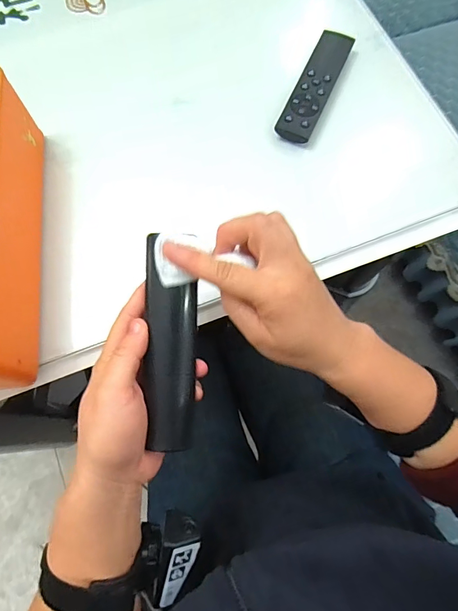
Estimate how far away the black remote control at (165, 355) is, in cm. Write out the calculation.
Edges: (159, 234), (154, 452)
True size across the line of sight ≈ 15.7 cm
Size in pixels = √((159 − 154)² + (452 − 234)²) = 218 px
Focal length ≈ 390 px
Depth = focal length × true size ÷ size in pixels = 390 × 15.7 ÷ 218 = 28.1 cm
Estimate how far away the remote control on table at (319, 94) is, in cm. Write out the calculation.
Edges: (341, 33), (287, 141)
True size across the line of sight ≈ 13.0 cm
Size in pixels = √((341 − 287)² + (141 − 33)²) = 121 px
Depth = focal length × true size ÷ size in pixels = 390 × 13.0 ÷ 121 = 41.9 cm
